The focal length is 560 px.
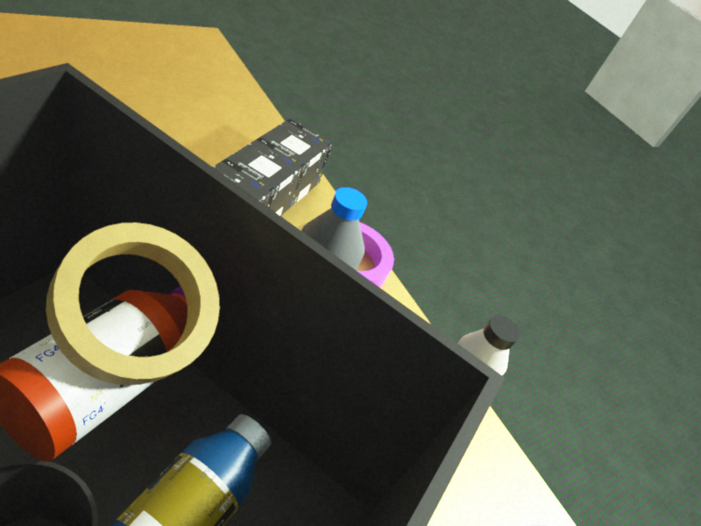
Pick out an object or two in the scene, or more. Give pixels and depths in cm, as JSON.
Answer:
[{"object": "bottle", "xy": [202, 480], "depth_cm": 33.8}]

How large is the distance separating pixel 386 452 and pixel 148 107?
60.6cm

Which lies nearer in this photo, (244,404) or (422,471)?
(422,471)

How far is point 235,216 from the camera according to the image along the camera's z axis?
1.337 feet

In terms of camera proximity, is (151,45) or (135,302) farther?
(151,45)

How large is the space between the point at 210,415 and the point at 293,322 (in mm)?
149

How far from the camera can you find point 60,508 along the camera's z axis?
0.394 metres

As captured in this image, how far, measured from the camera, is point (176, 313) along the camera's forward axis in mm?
411

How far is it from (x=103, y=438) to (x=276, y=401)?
5.67 inches

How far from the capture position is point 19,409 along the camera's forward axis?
0.334 meters

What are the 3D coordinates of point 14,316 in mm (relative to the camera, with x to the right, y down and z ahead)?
(-307, 49, 515)

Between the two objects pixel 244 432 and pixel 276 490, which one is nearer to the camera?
pixel 244 432

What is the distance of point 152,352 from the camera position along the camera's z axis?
15.11 inches

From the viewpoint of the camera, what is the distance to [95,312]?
38.3cm

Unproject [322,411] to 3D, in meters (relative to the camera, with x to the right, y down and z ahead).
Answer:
(-0.023, 0.122, 0.465)

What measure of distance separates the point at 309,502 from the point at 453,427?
0.636 ft

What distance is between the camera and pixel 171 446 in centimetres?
48.0

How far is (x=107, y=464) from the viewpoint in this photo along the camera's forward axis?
0.454 m
